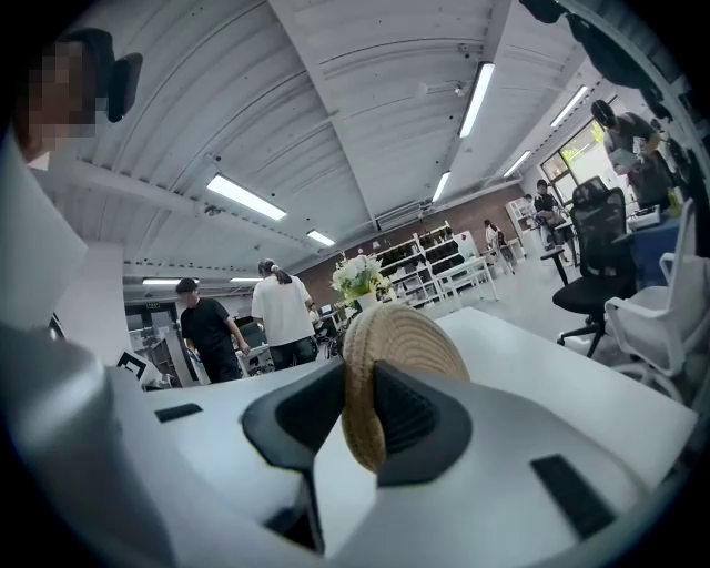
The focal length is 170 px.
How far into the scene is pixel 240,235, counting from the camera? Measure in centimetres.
283.0 centimetres

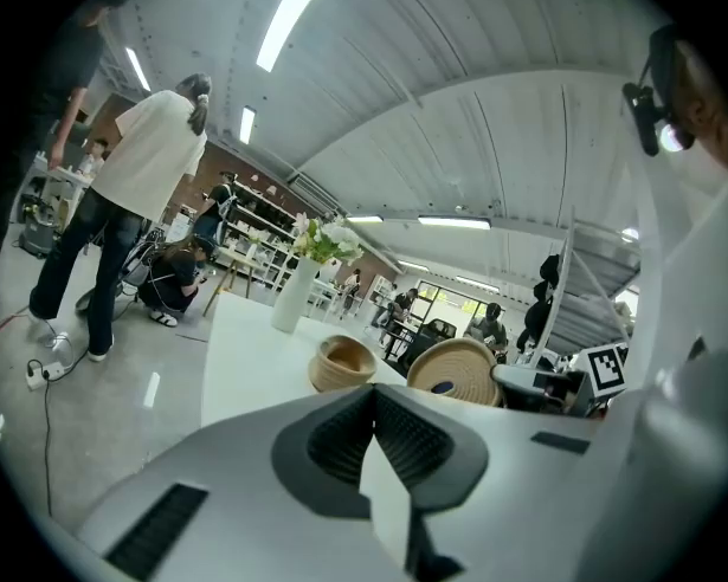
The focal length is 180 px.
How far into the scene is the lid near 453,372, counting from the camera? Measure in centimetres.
28.0 centimetres

